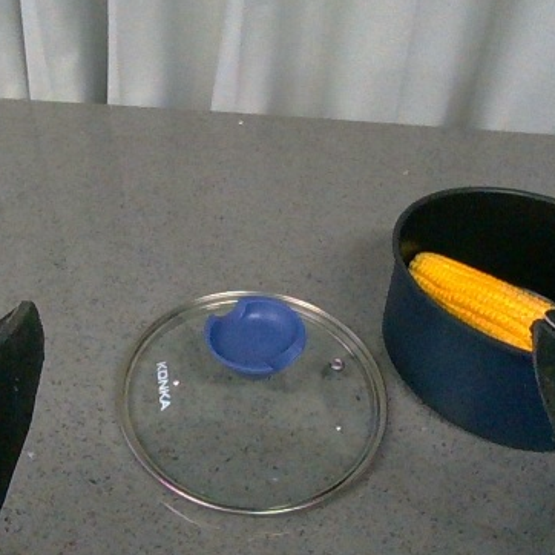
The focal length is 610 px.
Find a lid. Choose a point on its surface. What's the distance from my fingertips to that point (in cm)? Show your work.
Where the fingertips would meet: at (279, 328), depth ≈ 10.2 cm
Lid: at (252, 400), depth ≈ 38.2 cm
Ahead = object depth - fingertip depth = 38.2 - 10.2 = 28.0 cm
Right of the fingertips ≈ 0.8 cm
Down from the fingertips ≈ 10.5 cm
Total distance = √(ahead² + right² + down²) = √(28.0² + 0.8² + 10.5²) = 29.9 cm
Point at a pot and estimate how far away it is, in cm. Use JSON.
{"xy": [472, 351], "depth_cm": 33.1}
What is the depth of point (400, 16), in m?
0.659
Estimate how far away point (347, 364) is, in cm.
40.9
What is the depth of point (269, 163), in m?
0.649
